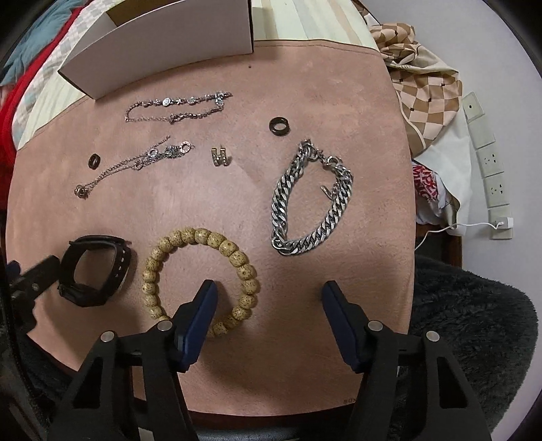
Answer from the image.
is the point at (132, 211) further away than 4 inches from cam
A. Yes
B. No
A
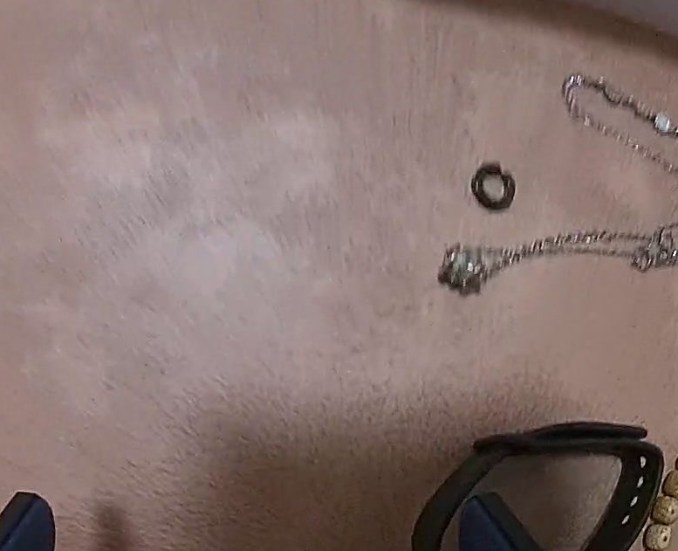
is the point at (141, 483) further away than 3.7 inches from cam
A. Yes
B. No
A
